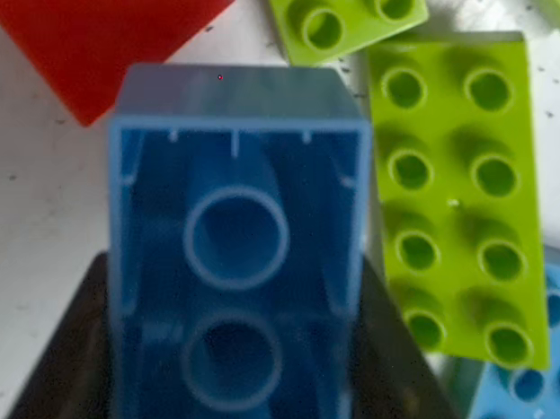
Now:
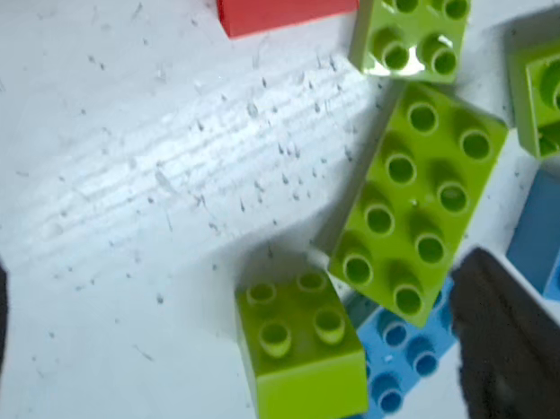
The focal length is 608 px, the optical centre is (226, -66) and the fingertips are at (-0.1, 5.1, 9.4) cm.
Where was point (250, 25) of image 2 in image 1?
[104, 95]
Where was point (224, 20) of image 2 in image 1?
[70, 105]
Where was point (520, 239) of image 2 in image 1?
out of view
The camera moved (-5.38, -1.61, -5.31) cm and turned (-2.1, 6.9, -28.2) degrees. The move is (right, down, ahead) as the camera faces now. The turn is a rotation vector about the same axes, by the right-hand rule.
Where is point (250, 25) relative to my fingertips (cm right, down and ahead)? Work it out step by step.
Match in image 1: (104, 95)
Lens distortion: small
Corrected for the turn = (104, 95) rotated by (2.1, -6.9, 28.2) degrees = (-30, -19)
Disparity in x = -30 - 250 = -280 px
Pixels from centre = -30 - 226 = -256 px
Depth = (focal length · move right - pixels from centre · move ahead) / disparity = (608 · (-5.38) - (-256) · (-5.31)) / (-280) = (-3271.04 - 1359.36) / (-280) = -4630.4 / (-280) = 16.5 cm
Right of the camera ≈ 0.6 cm
Down from the camera ≈ 2.3 cm
Offset = (right, down, depth) - fingertips = (0.6, 2.3, 16.5) - (-0.1, 5.1, 9.4) = (0.7, -2.8, 7.1) cm
Between the fingers? no
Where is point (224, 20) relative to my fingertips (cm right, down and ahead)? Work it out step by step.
Match in image 1: (70, 105)
Lens distortion: small
Corrected for the turn = (70, 105) rotated by (2.1, -6.9, 28.2) degrees = (-67, -26)
Disparity in x = -67 - 224 = -291 px
Pixels from centre = -67 - 226 = -293 px
Depth = (focal length · move right - pixels from centre · move ahead) / disparity = (608 · (-5.38) - (-293) · (-5.31)) / (-291) = (-3271.04 - 1555.83) / (-291) = -4826.87 / (-291) = 16.6 cm
Right of the camera ≈ -0.1 cm
Down from the camera ≈ 2.2 cm
Offset = (right, down, depth) - fingertips = (-0.1, 2.2, 16.6) - (-0.1, 5.1, 9.4) = (0.0, -2.9, 7.2) cm
Between the fingers? no
